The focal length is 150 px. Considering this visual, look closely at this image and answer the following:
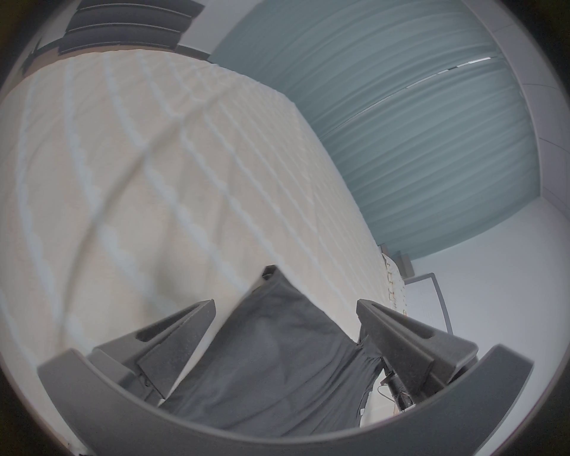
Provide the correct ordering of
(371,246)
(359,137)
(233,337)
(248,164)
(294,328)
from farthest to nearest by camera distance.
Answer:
(359,137), (371,246), (248,164), (294,328), (233,337)

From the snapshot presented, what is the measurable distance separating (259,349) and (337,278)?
295mm

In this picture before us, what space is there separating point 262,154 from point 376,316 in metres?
0.36

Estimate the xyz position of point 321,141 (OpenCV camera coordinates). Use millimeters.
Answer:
(331, -773, 1250)

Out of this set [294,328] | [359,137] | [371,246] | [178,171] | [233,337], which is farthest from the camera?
[359,137]

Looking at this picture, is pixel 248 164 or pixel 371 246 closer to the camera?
pixel 248 164

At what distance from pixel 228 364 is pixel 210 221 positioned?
165 mm

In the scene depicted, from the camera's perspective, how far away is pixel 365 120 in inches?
40.17

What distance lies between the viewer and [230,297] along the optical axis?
6.47 inches

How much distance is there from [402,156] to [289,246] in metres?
1.42

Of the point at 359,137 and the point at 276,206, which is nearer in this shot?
the point at 276,206

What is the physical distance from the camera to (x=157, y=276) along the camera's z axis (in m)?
0.12

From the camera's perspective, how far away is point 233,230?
0.20 m

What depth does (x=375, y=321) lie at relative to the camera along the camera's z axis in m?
0.07

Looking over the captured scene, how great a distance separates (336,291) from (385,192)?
1.32 metres

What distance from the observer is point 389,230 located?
58.06 inches

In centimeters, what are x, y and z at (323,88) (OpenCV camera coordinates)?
(32.5, -116.9, 99.3)

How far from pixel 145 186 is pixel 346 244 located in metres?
0.58

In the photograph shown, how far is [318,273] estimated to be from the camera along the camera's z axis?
32.9 cm

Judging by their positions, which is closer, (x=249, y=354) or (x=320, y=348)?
(x=249, y=354)

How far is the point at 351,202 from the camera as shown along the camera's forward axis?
966mm

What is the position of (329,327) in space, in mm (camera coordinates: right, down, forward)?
(90, 198, 269)

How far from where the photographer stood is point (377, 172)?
1.22m
